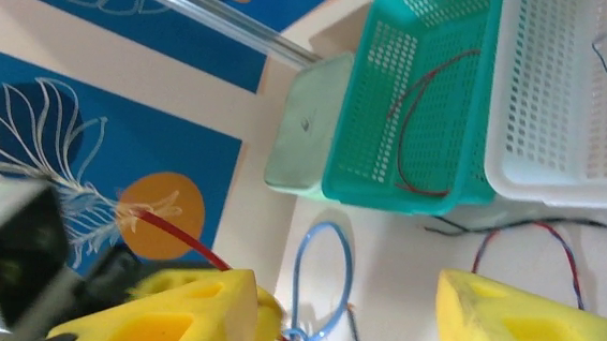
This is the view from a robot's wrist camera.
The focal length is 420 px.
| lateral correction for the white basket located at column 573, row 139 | right |
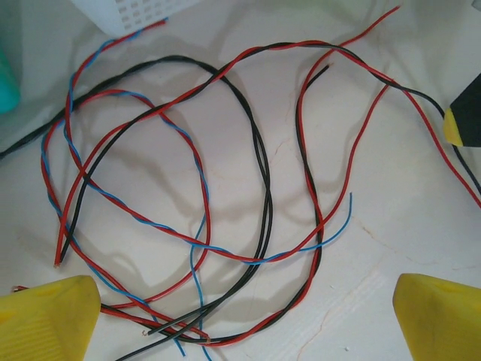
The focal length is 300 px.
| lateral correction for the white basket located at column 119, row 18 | left |
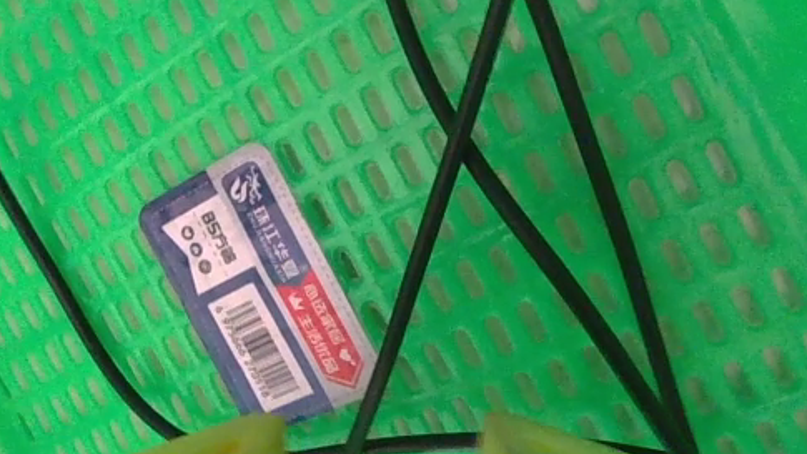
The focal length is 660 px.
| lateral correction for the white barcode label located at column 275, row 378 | left |
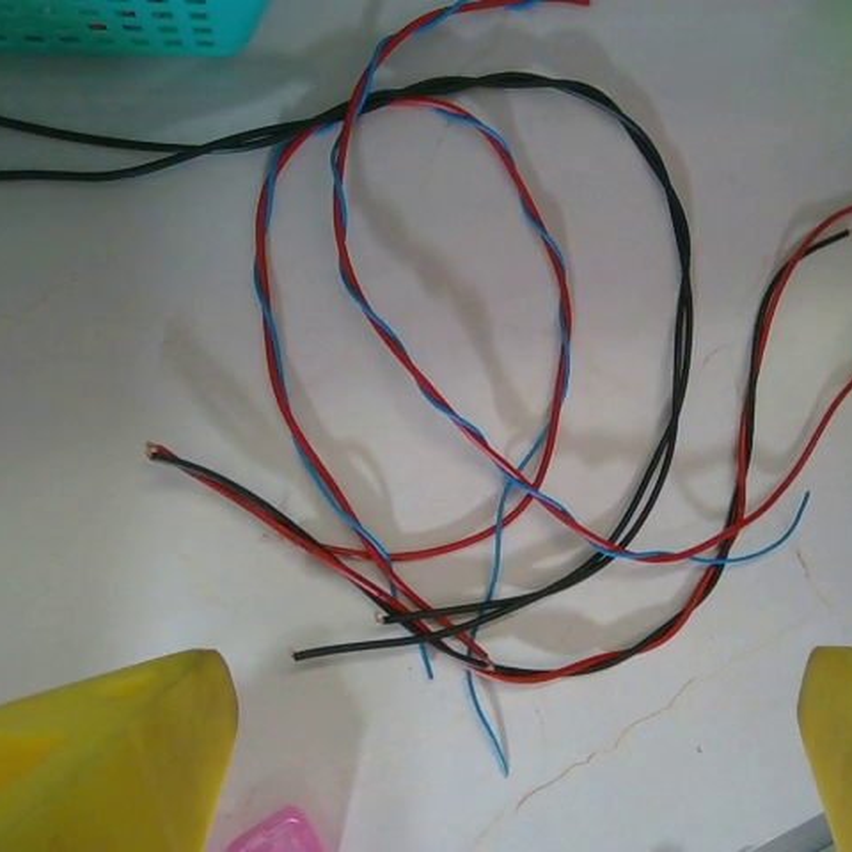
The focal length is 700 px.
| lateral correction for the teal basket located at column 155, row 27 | left |
